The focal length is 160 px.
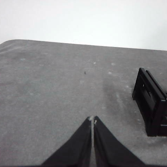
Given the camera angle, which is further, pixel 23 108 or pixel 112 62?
pixel 112 62

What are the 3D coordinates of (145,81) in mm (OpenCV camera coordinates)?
(120, -4, 302)

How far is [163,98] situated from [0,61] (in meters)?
0.479

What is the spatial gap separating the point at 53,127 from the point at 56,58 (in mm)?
325

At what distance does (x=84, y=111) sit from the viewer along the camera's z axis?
0.323 m

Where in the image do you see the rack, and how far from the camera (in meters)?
(165,108), 0.241 meters

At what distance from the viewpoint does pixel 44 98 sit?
355 millimetres

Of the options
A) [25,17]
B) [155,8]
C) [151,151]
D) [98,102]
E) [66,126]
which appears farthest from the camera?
[25,17]

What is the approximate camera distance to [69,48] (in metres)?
0.653

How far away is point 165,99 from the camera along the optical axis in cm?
23.6

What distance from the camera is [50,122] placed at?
0.961 feet

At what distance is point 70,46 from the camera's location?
675 mm

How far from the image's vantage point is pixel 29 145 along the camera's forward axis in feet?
0.822

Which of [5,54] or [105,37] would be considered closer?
[5,54]

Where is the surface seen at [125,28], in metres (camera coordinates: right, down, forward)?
(0.177, -0.229, 0.653)

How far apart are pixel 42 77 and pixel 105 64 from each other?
213 millimetres

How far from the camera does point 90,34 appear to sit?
679 mm

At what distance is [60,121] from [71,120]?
0.020m
